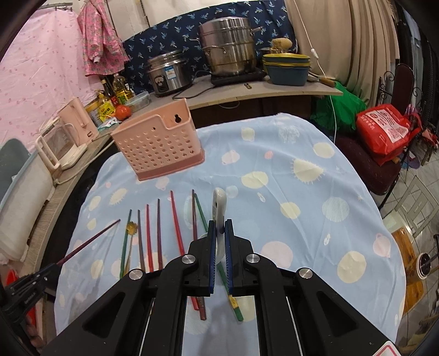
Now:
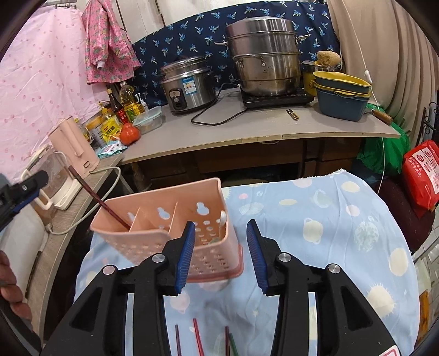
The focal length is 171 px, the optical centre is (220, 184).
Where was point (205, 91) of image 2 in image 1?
[182, 76]
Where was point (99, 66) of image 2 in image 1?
[95, 60]
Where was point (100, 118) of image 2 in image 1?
[97, 102]
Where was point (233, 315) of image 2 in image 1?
[197, 181]
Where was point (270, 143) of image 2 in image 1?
[232, 108]
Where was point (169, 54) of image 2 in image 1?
[153, 49]
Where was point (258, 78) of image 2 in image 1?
[221, 62]
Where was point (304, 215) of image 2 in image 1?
[242, 127]
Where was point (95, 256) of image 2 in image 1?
[99, 185]
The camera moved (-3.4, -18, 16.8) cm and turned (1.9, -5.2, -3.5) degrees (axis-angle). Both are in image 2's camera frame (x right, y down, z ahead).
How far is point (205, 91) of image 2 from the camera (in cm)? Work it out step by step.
Same point in image 1: (182, 76)
Lens distortion: too large to triangulate
Estimated depth ~ 69.8 cm
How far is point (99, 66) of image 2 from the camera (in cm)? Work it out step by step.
Same point in image 1: (95, 60)
Lens distortion: too large to triangulate
Estimated depth ~ 57.9 cm
